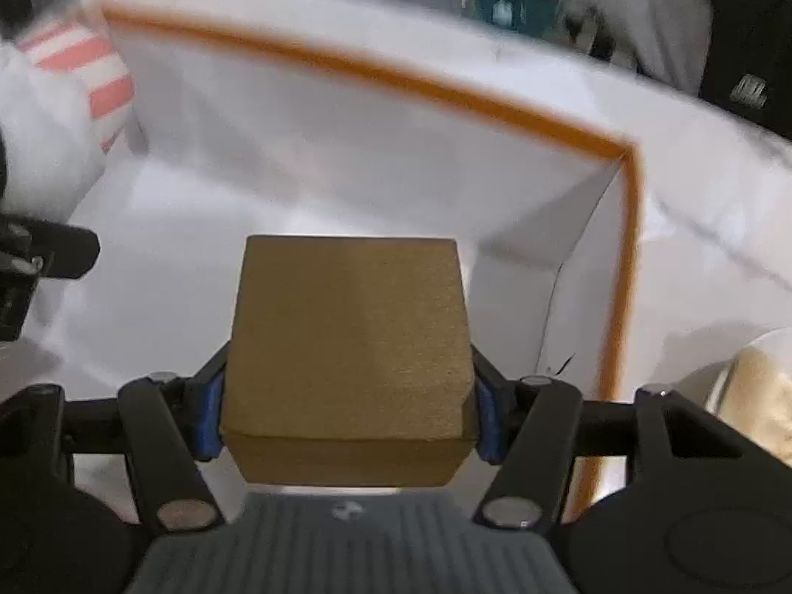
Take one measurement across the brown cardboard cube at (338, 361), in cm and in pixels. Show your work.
Actual size: about 5.2 cm
Edges: (228, 360), (471, 363)
Size in pixels = sqrt((471 - 228)^2 + (363 - 360)^2) = 243 px
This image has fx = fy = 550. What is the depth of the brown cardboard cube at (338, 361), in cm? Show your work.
Depth = focal length * actual size / size in pixels = 550 * 5.2 / 243 = 11.8 cm
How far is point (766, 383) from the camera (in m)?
0.228
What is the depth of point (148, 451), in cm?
7.3
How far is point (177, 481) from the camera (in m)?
0.066
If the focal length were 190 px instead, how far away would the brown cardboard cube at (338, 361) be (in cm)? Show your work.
Depth = focal length * actual size / size in pixels = 190 * 5.2 / 243 = 4.1 cm
